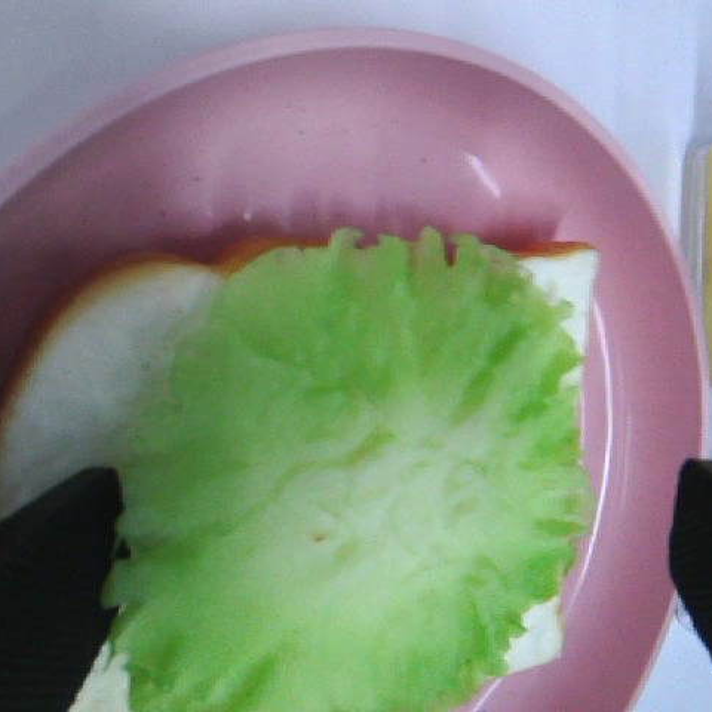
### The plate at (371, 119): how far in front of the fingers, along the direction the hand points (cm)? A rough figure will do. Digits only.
6

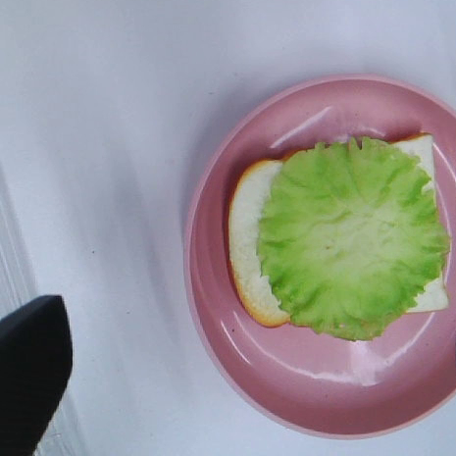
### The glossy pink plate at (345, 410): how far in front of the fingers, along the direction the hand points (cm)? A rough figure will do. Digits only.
13

